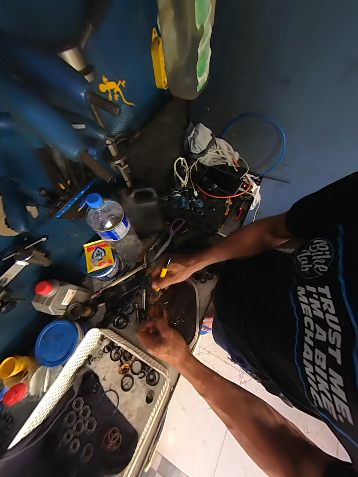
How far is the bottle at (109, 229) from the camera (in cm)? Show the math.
Endpoints: (86, 196), (141, 253)
Actual size ≈ 23.6 cm
Apparent size = √((141 − 86)² + (253 − 196)²) = 79 px
Focal length ≈ 160 px
Depth = focal length × actual size ÷ apparent size = 160 × 23.6 ÷ 79 = 47.8 cm
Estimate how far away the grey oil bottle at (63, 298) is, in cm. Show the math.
Endpoints: (35, 287), (87, 300)
Actual size ≈ 15.0 cm
Apparent size = √((87 − 35)² + (300 − 287)²) = 54 px
Depth = focal length × actual size ÷ apparent size = 160 × 15.0 ÷ 54 = 44.4 cm
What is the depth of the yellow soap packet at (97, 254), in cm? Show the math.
Endpoints: (94, 241), (101, 269)
Actual size ≈ 9.1 cm
Apparent size = √((101 − 94)² + (269 − 241)²) = 29 px
Depth = focal length × actual size ÷ apparent size = 160 × 9.1 ÷ 29 = 50.2 cm
